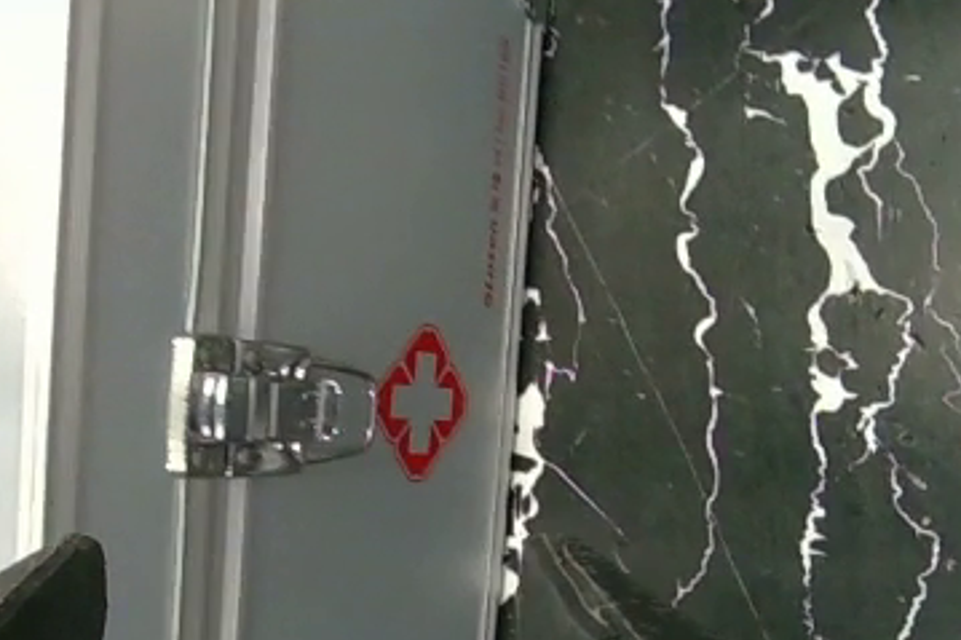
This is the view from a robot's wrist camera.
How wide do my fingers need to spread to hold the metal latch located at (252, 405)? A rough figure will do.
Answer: 1 in.
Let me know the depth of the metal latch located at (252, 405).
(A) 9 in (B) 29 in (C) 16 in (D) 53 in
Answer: A
